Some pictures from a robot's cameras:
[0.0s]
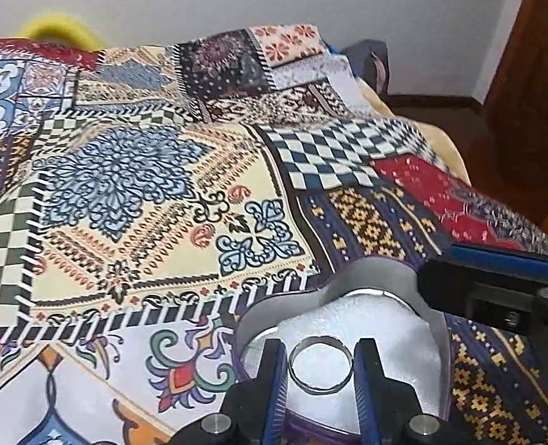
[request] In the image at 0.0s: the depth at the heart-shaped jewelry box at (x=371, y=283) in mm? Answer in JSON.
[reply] {"result_mm": 189}
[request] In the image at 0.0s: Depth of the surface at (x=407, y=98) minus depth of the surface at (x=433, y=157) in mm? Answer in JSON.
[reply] {"result_mm": 1387}
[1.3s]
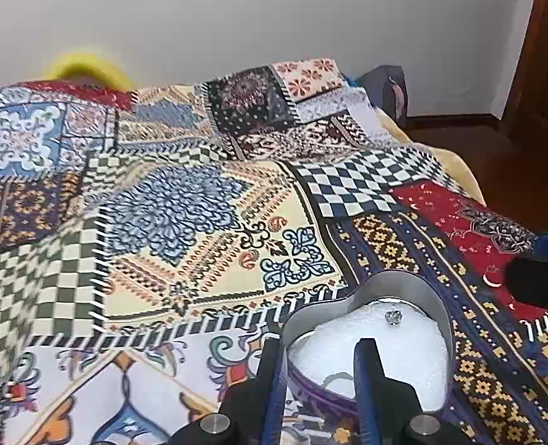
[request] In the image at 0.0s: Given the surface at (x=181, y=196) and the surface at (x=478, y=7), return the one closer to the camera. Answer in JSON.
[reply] {"result": "surface at (x=181, y=196)"}
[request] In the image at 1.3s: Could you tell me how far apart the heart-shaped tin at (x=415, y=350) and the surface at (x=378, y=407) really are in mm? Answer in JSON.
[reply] {"result_mm": 130}
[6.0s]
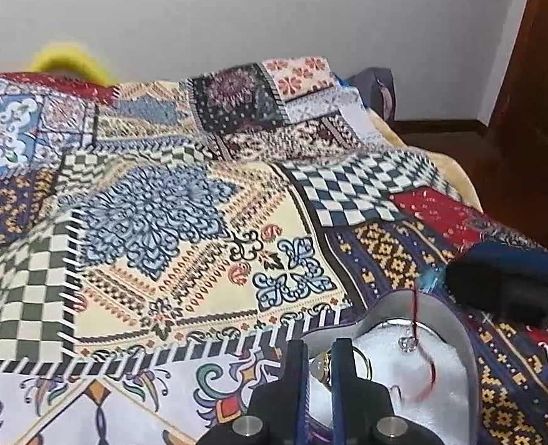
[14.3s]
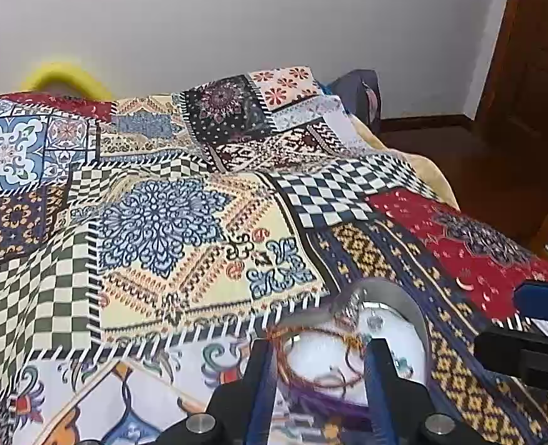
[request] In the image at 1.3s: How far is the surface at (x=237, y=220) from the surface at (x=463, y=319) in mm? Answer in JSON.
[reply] {"result_mm": 185}
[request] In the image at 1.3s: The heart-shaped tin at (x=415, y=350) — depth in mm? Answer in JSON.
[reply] {"result_mm": 196}
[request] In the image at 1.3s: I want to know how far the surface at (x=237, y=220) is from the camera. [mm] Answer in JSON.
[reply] {"result_mm": 304}
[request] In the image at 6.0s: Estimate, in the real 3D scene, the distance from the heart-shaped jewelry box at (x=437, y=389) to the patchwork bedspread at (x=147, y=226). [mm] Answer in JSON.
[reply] {"result_mm": 215}
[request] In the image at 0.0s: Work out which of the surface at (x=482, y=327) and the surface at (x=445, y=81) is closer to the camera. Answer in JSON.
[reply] {"result": "surface at (x=482, y=327)"}
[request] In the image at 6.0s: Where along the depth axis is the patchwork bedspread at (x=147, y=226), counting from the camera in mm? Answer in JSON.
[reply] {"result_mm": 268}
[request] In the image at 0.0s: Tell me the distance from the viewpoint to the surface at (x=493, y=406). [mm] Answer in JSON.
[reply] {"result_mm": 154}
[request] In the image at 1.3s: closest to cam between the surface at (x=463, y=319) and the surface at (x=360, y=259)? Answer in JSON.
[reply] {"result": "surface at (x=463, y=319)"}
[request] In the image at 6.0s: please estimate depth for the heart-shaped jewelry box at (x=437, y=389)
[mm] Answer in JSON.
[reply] {"result_mm": 162}
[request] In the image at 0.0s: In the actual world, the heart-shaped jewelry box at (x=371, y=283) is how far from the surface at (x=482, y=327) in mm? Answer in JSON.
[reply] {"result_mm": 74}
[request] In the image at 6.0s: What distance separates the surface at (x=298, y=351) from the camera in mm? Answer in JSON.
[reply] {"result_mm": 112}
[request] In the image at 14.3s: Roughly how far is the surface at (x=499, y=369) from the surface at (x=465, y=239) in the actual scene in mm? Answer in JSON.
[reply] {"result_mm": 225}
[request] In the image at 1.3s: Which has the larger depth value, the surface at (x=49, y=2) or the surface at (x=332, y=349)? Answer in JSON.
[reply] {"result": "surface at (x=49, y=2)"}
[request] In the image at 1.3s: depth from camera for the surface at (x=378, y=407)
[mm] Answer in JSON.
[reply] {"result_mm": 81}
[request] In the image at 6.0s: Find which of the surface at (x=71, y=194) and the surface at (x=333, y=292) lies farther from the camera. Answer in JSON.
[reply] {"result": "surface at (x=71, y=194)"}
